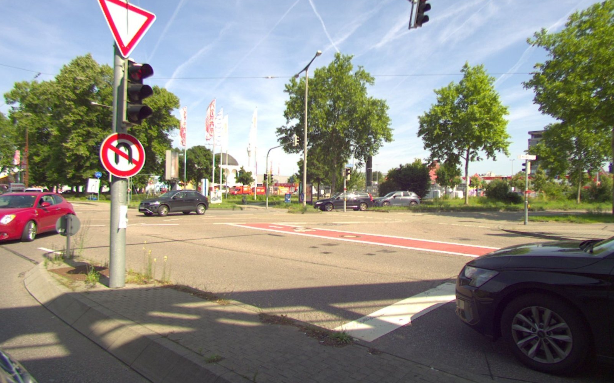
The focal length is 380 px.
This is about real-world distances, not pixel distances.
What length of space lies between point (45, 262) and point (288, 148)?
96.3 ft

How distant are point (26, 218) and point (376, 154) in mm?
31859

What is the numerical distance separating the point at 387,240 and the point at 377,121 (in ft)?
83.6

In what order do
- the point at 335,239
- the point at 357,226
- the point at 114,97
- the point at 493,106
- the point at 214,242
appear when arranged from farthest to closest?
the point at 114,97
the point at 493,106
the point at 357,226
the point at 335,239
the point at 214,242

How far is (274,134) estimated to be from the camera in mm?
36916

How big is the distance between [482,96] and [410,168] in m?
13.3

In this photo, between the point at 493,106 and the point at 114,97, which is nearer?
the point at 493,106

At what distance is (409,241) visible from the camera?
11854 mm

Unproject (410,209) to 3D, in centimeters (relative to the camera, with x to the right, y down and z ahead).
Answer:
(763, 128, 2807)

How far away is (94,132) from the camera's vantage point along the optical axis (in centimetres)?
5963

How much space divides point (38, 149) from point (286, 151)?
61.2m

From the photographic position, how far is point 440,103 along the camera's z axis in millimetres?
38573

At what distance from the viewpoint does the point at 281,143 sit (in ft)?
122

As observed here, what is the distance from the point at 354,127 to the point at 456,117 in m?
13.0

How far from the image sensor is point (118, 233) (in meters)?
14.2

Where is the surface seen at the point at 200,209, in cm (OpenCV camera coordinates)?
(-673, 109, 2466)

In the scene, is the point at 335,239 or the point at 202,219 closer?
the point at 335,239

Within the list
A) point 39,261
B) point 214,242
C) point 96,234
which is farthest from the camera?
point 96,234

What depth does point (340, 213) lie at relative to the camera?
27.7 metres

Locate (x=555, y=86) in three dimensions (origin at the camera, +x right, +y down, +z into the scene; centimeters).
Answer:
(1332, -545, 1998)

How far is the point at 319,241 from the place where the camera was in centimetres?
1187

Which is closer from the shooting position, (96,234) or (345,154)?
(96,234)

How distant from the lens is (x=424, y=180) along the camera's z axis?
4614 cm
